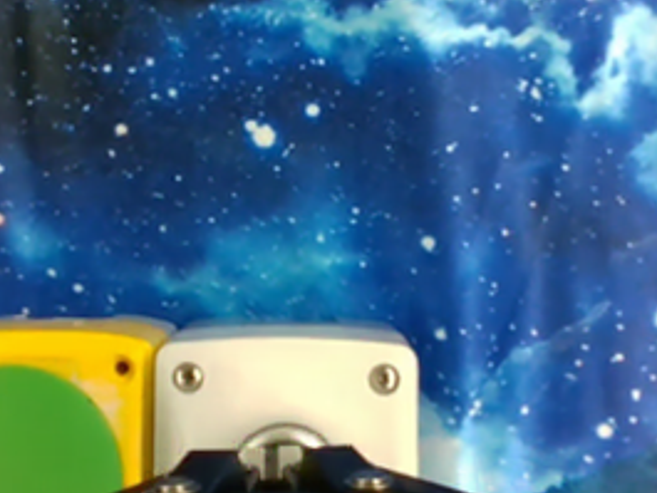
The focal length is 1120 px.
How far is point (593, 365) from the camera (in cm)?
36.3
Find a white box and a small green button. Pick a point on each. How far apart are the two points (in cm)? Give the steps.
White box: at (251, 377), depth ≈ 29.5 cm
Small green button: at (3, 459), depth ≈ 28.2 cm
Difference in the image plane ≈ 6.5 cm
Depth difference = 29.5 - 28.2 = 1.3 cm
Straight-line distance = √(difference in the image plane² + depth difference²) = √(6.5² + 1.3²) = 6.6 cm
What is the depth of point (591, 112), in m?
0.366
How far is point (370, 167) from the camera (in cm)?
36.7
